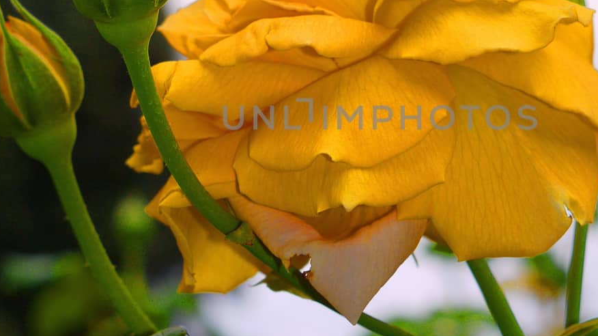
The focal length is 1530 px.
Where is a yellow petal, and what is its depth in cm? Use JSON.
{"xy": [347, 179], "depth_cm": 24.8}
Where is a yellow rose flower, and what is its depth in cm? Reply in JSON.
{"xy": [382, 92], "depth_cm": 25.2}
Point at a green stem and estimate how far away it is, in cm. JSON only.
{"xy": [582, 231], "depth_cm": 29.2}
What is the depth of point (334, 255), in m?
0.247
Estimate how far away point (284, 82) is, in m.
0.260
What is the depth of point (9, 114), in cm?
27.3
